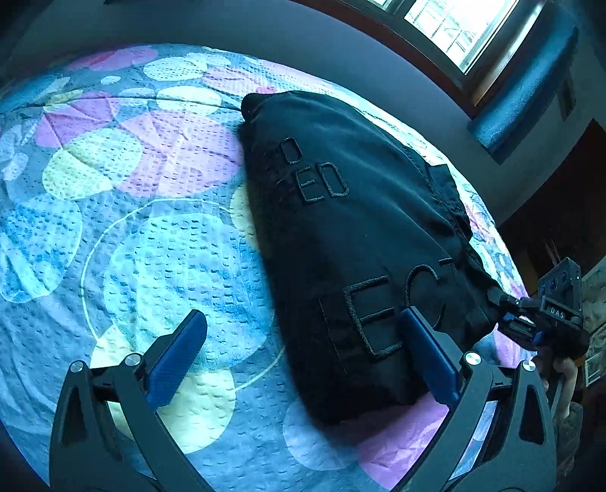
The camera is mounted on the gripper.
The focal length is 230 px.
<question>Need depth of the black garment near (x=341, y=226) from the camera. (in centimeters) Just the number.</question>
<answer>13.5</answer>
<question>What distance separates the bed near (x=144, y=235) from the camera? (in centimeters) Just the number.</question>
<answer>12.6</answer>
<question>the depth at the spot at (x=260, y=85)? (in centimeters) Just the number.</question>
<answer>31.0</answer>
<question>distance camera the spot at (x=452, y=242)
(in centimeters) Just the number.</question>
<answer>16.6</answer>
